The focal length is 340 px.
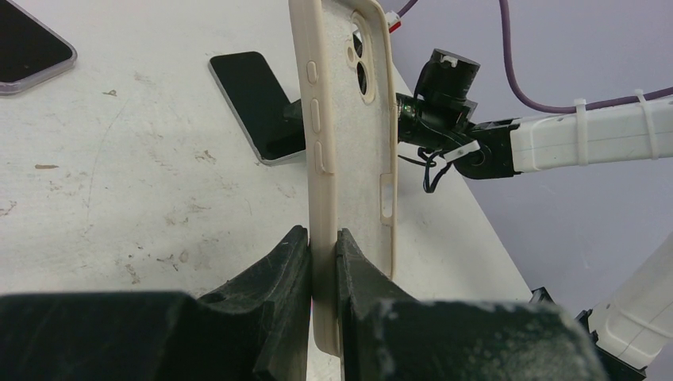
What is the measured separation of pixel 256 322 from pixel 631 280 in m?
0.486

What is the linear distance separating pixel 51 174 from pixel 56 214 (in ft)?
0.105

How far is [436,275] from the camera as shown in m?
0.494

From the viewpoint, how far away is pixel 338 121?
0.450ft

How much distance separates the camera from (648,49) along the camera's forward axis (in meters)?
0.586

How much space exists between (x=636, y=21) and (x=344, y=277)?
0.793 metres

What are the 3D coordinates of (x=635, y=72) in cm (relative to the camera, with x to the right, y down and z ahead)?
(53.0, -21.5, 59.8)

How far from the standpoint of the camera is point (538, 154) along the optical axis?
14.26 inches

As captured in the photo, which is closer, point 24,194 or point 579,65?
point 24,194

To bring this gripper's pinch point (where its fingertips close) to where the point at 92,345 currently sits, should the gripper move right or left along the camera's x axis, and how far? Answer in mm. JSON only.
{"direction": "left", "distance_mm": 17}

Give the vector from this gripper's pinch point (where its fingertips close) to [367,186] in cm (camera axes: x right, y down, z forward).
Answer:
(2.0, -2.1, 1.2)

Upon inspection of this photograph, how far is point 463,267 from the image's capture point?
1.831ft

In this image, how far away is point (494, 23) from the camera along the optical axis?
2.407ft

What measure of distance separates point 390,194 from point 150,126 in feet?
0.792

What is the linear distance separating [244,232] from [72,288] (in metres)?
0.134

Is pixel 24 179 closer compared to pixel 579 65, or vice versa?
pixel 24 179

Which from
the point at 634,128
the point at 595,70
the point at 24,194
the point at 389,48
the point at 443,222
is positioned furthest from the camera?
the point at 595,70

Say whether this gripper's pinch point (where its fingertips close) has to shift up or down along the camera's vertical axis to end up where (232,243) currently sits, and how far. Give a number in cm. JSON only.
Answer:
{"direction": "down", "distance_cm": 2.6}

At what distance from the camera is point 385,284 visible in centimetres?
8.5

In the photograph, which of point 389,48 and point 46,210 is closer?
point 389,48

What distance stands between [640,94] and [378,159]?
32.9cm

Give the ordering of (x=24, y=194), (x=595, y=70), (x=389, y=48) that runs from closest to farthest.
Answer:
(x=389, y=48)
(x=24, y=194)
(x=595, y=70)

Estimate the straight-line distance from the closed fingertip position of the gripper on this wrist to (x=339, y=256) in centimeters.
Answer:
4.3

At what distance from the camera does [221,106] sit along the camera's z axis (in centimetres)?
37.9

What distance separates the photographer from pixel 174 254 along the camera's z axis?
26.6cm

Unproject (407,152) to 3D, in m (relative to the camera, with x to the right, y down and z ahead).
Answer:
(0.135, -0.077, 0.635)

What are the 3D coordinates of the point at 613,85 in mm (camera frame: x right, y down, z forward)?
(508, -200, 619)
